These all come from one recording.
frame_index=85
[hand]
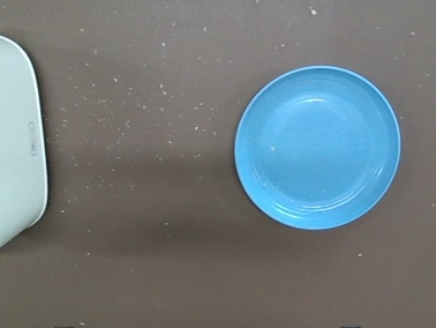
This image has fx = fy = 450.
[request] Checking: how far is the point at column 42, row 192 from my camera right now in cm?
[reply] 53.5
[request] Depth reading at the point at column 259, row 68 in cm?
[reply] 53.1
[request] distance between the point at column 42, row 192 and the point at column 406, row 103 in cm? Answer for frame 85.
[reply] 45.1
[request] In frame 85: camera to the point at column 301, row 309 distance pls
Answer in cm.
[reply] 59.5
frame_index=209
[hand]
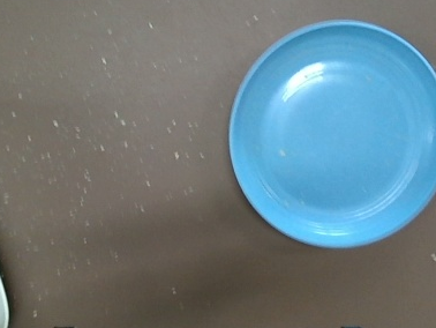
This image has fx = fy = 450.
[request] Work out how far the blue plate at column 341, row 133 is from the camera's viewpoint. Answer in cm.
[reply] 40.4
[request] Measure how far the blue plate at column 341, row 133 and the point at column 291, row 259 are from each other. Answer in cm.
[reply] 12.8
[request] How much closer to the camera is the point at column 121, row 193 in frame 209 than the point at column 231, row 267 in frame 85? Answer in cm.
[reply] 17.0
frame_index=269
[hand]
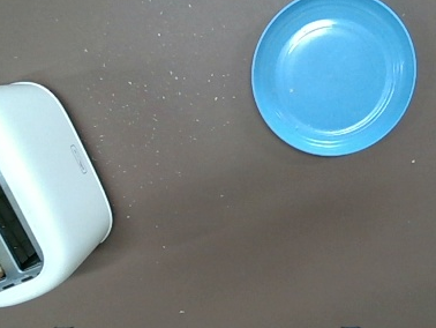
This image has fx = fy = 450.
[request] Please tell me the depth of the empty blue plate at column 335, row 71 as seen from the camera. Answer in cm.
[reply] 54.7
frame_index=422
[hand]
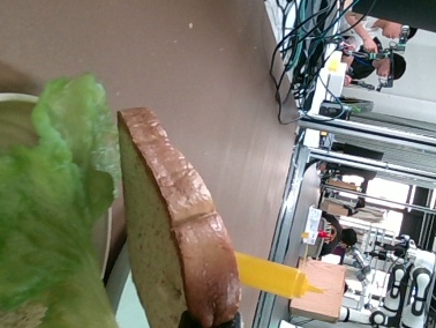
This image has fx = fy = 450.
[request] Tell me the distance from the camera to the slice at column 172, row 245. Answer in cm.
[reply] 15.6
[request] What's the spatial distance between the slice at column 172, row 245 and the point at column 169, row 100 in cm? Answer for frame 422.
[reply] 27.4
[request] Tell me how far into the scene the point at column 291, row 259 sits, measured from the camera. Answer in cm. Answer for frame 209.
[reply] 42.4
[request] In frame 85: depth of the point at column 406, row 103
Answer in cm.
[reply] 53.6
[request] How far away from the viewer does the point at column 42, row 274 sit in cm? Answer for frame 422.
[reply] 21.1
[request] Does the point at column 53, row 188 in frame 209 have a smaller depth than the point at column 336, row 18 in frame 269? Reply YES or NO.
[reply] YES.
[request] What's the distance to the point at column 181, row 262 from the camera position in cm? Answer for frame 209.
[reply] 42.2
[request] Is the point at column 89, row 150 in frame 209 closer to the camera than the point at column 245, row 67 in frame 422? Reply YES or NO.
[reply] YES.
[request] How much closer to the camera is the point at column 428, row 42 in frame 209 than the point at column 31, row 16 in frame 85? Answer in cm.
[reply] 11.8
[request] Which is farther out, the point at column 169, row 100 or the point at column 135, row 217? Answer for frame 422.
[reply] point at column 169, row 100
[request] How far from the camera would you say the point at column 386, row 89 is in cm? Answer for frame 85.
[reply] 53.3
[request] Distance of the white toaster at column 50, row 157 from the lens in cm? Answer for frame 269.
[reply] 49.1
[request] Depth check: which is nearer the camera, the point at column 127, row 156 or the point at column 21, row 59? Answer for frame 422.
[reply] point at column 127, row 156
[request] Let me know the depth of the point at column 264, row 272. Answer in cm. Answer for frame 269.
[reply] 61.8
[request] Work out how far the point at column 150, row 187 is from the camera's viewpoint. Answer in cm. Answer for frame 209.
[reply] 41.4
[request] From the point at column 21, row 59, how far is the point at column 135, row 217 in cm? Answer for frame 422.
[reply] 10.3
